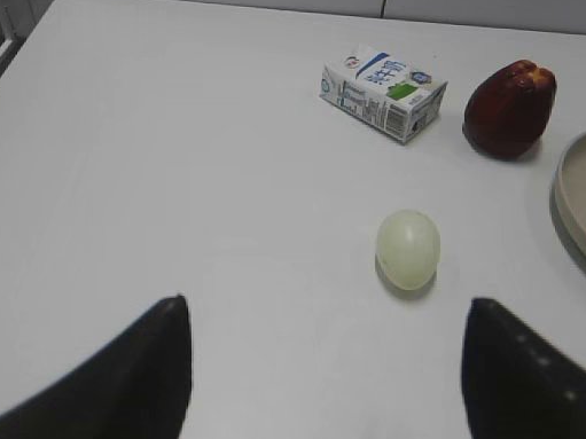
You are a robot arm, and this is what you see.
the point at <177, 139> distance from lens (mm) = 504
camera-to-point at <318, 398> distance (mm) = 351
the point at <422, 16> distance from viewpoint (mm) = 668
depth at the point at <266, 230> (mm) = 435
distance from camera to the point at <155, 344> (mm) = 99
